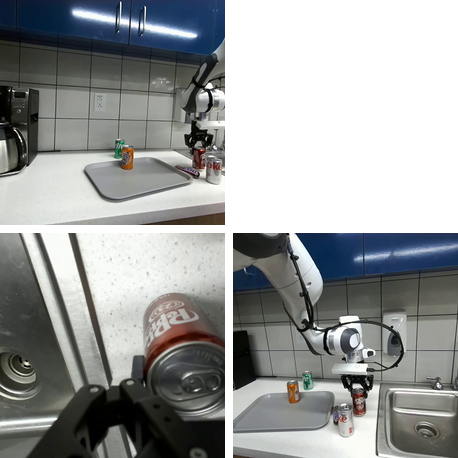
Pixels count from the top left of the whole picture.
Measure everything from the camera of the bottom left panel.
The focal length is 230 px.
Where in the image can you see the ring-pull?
(202, 382)

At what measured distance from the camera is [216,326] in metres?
0.22

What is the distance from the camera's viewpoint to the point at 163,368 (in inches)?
5.23

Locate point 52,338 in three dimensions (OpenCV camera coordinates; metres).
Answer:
(-0.102, -0.013, 0.411)

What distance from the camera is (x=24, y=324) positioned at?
1.343 ft

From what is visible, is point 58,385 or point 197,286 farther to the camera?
point 58,385

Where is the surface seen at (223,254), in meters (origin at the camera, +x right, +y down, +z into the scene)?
(0.100, -0.082, 0.194)

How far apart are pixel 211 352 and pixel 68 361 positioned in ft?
0.60

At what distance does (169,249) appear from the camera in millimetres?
200

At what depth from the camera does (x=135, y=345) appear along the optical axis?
24.7cm

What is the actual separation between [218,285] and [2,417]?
477 millimetres

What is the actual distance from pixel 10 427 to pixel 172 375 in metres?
0.45

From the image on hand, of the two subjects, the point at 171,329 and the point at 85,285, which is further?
the point at 85,285

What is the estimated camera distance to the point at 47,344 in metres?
0.42

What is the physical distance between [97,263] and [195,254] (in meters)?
0.09

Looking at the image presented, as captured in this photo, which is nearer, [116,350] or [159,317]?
[159,317]

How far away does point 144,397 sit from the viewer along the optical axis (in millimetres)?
106

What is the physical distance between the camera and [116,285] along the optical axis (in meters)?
0.22
